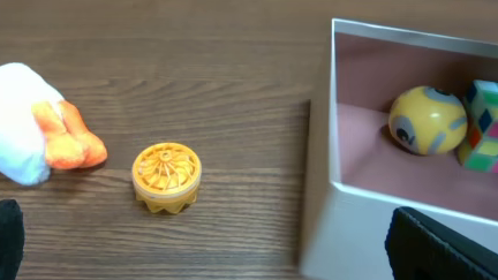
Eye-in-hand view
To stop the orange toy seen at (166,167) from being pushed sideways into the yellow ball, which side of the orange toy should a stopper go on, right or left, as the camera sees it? Right
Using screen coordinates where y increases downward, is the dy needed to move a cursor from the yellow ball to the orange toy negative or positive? Positive
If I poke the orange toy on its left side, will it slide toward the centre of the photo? Yes
